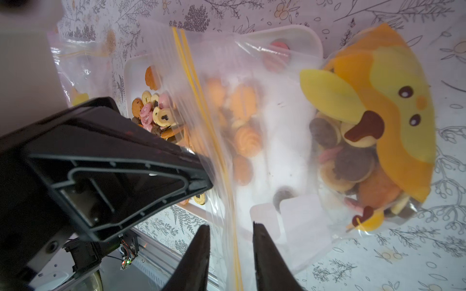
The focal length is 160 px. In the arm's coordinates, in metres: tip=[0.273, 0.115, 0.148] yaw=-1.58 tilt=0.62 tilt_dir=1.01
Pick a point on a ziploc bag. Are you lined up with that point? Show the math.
Ziploc bag: pixel (372, 125)
Going straight down, the gripper lands at: (285, 171)
Offset right in the image ≈ 0.068 m
Offset up in the image ≈ 0.059 m
Image right, in the arm's axes = (cos(yaw), sin(yaw)) = (cos(-1.58), sin(-1.58)) = (-0.009, -1.000)
Image up, in the arm's axes = (-sin(yaw), cos(yaw)) = (1.000, -0.009)
Move = offset right × image right + offset up × image up = 0.068 × (-0.009, -1.000) + 0.059 × (1.000, -0.009) = (0.058, -0.069) m
New position = tip + move = (0.273, 0.115) + (0.058, -0.069) = (0.331, 0.046) m
Distance to move = √(0.058² + (-0.069)²) = 0.090 m
Lined up (within 0.02 m)? 0.090 ≥ 0.02, so no
